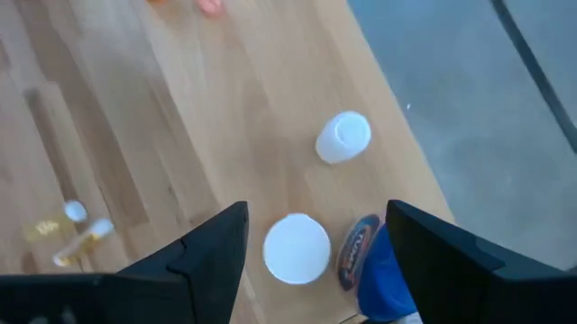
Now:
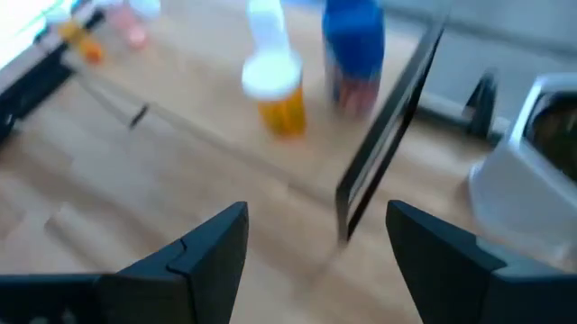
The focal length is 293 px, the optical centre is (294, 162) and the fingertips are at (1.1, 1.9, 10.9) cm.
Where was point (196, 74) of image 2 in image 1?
[245, 99]
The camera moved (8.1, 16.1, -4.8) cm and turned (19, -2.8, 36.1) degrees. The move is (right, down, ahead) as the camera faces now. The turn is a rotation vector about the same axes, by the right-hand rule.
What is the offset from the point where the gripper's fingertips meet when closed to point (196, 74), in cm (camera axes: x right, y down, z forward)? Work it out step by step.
In image 1: (245, 99)
Lens distortion: small
With the camera's turn undone = (245, 99) rotated by (-19, 2.8, -36.1) degrees = (261, 227)
Parallax in y = 227 - 74 = 153 px
Pixels from centre = 227 - 162 = 65 px
Depth = (focal length · move down - pixels from centre · move ahead) / parallax = (293 · 16.1 - 65 · (-4.8)) / 153 = (4717.3 - (-312)) / 153 = 5029.3 / 153 = 32.9 cm
Right of the camera ≈ -11.1 cm
Down from the camera ≈ -10.0 cm
From the fingertips = (right, down, depth) - fingertips = (-11.1, -10.0, 32.9) - (1.1, 1.9, 10.9) = (-12.2, -11.9, 22.0) cm
Between the fingers? no
